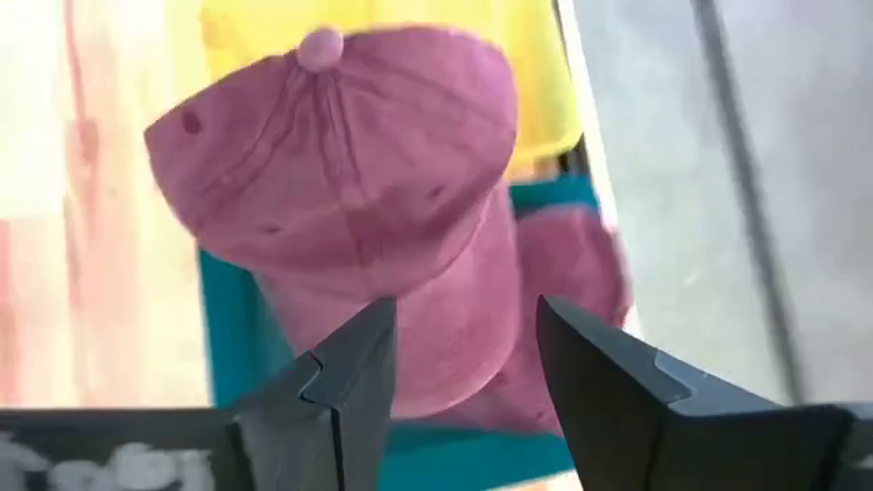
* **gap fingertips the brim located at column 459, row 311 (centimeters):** 12.3
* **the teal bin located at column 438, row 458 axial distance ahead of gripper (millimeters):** 135
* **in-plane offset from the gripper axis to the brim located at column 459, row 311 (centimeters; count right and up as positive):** 0.2, -5.8
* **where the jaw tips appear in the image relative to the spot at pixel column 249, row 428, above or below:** above
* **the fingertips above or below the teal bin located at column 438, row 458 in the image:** above
